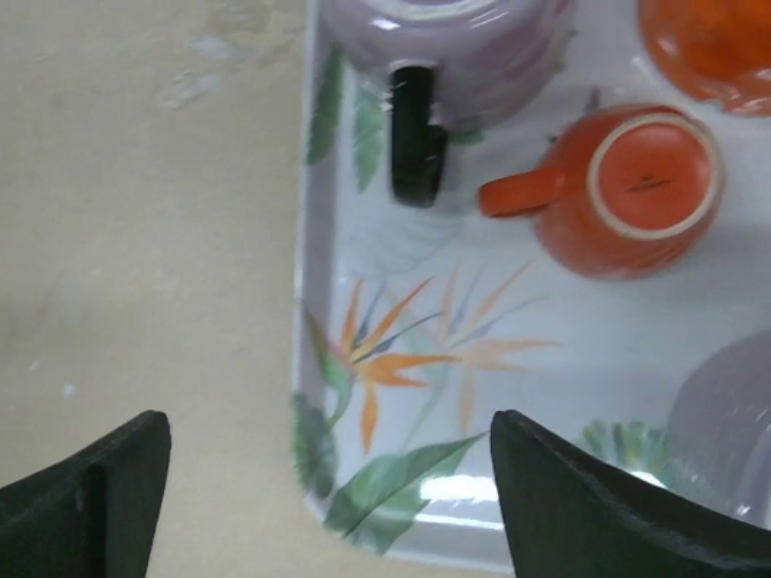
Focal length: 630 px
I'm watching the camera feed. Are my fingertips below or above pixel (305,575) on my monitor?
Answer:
above
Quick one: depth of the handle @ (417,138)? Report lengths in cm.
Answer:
19.9
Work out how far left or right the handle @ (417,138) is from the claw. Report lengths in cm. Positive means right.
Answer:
+2.7
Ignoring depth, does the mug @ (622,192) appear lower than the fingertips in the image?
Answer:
no
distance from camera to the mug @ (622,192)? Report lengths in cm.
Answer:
19.5
